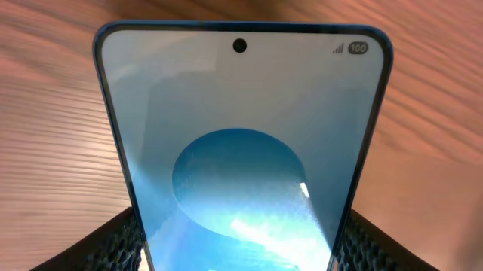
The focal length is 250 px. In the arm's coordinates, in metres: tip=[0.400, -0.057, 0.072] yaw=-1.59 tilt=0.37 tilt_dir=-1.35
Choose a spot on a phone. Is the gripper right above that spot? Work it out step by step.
Phone: pixel (244, 100)
Going straight down, the gripper lands at: (240, 222)
Gap right in the image ~ -0.004 m
Gap up in the image ~ 0.051 m
Image right, in the arm's axes = (cos(yaw), sin(yaw)) = (cos(-1.59), sin(-1.59)) = (-0.019, -1.000)
Image up, in the arm's axes = (-sin(yaw), cos(yaw)) = (1.000, -0.019)
Move = gap right * image right + gap up * image up = -0.004 * (-0.019, -1.000) + 0.051 * (1.000, -0.019) = (0.051, 0.003) m
Target = tip + move = (0.400, -0.057) + (0.051, 0.003) = (0.451, -0.054) m
Distance to move = sqrt(0.051**2 + 0.003**2) = 0.051 m
Lined up (within 0.02 m)? 0.051 >= 0.02, so no
